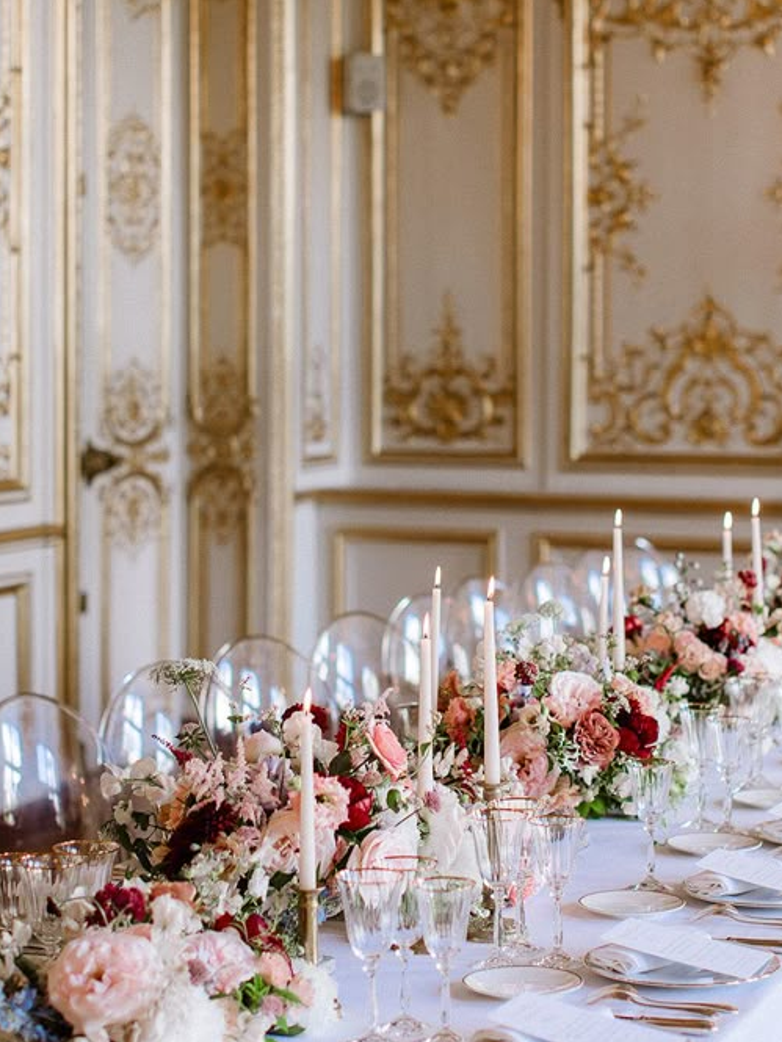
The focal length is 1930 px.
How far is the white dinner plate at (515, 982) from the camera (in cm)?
231.1
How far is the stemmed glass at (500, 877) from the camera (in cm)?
231.1
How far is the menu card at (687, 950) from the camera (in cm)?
243.4
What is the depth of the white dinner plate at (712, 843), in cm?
302.0
